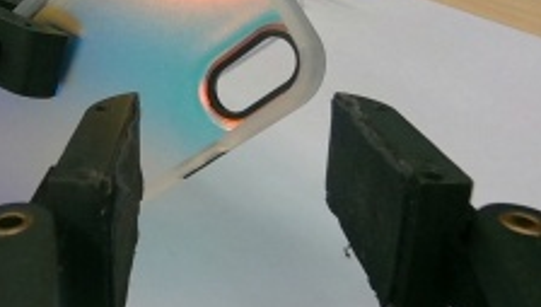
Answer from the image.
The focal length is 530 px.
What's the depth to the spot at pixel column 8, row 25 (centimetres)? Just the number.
14.6
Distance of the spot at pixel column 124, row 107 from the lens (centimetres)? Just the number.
9.1
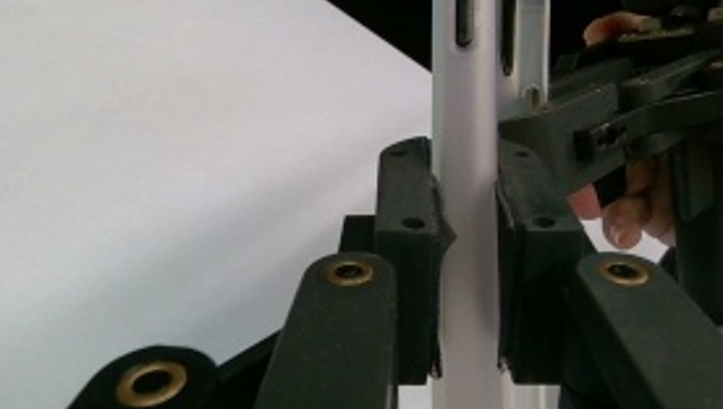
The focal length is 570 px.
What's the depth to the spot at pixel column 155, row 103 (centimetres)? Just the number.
36.0
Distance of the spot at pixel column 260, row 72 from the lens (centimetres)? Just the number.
43.3
